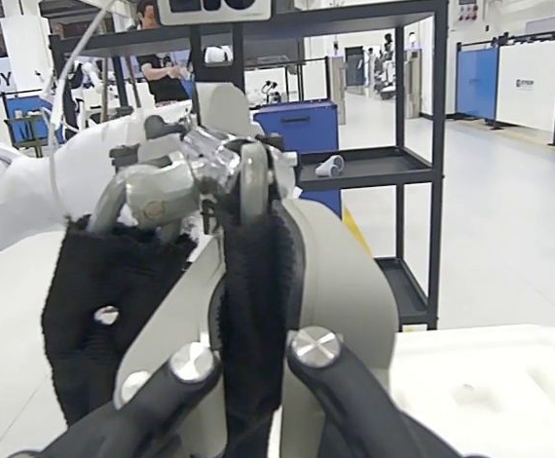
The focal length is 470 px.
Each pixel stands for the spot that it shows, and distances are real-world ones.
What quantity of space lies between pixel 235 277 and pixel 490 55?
578.0 cm

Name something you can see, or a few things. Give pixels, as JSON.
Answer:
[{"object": "lock", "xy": [159, 196]}]

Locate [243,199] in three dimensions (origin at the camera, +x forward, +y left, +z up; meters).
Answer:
(0.114, 0.009, 0.007)

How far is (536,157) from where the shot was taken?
423.3 cm

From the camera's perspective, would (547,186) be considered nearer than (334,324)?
No

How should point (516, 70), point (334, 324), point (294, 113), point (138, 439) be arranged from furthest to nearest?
point (516, 70) > point (294, 113) > point (334, 324) > point (138, 439)

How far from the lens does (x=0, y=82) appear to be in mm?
3842

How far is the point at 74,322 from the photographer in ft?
0.520

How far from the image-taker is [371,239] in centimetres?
247.7

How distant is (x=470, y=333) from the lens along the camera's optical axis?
0.588 metres

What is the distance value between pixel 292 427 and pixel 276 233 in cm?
4.4

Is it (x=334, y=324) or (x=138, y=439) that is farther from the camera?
(x=334, y=324)

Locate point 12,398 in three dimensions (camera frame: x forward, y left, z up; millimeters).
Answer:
(1609, 940, -593)

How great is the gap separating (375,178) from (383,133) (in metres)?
2.728

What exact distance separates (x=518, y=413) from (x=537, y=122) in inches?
187.02

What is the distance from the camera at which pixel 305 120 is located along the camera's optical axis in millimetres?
1764

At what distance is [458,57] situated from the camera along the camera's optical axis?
17.791ft

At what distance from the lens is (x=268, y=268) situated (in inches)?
4.47
